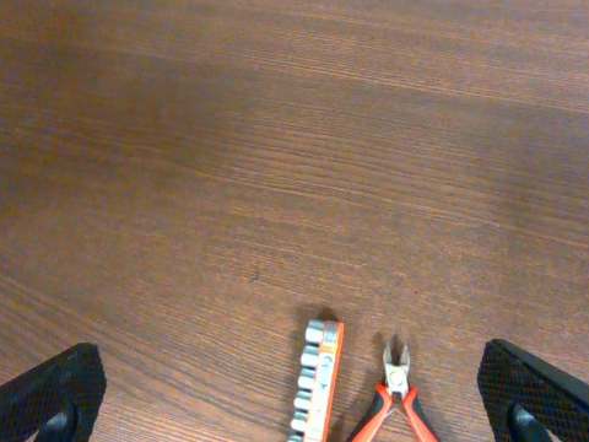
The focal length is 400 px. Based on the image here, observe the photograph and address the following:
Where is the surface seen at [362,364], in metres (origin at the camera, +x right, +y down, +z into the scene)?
(0.045, 0.095, 0.263)

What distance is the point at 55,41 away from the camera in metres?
0.394

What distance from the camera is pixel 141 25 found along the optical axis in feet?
1.260

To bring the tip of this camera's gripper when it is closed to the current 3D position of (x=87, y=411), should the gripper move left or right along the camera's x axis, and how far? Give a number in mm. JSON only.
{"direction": "left", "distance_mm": 46}

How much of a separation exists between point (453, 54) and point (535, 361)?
1.007ft

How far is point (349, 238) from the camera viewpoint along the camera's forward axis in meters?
0.290

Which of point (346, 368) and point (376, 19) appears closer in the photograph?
point (346, 368)

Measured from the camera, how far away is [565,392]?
0.067 metres

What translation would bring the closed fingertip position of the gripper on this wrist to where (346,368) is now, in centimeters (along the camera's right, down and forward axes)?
(3.5, 6.4, 16.9)

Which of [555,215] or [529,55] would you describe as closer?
[555,215]

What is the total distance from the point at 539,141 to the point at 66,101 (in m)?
0.403

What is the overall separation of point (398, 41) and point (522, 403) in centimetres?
32.3

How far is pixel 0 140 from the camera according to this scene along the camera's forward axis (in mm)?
365

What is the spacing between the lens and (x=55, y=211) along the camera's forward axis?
0.333 m

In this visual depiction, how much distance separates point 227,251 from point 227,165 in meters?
0.072

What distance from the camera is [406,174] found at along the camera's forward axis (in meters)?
0.299

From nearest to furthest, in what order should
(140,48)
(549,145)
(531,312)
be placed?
1. (531,312)
2. (549,145)
3. (140,48)

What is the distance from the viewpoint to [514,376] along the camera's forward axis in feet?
0.267

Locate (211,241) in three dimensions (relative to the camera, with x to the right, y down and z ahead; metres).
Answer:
(-0.063, 0.015, 0.305)

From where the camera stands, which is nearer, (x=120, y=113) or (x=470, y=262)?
(x=470, y=262)

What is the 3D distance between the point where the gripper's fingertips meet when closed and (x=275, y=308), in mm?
190

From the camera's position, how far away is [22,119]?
36.9cm

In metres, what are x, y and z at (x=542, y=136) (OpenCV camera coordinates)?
(0.184, -0.062, 0.292)

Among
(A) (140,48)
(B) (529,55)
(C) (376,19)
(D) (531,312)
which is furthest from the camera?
(A) (140,48)

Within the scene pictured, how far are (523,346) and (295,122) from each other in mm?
230

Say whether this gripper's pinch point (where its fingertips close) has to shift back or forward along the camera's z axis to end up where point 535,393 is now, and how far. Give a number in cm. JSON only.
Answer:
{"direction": "back", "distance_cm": 2.1}

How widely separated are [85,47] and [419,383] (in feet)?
1.365
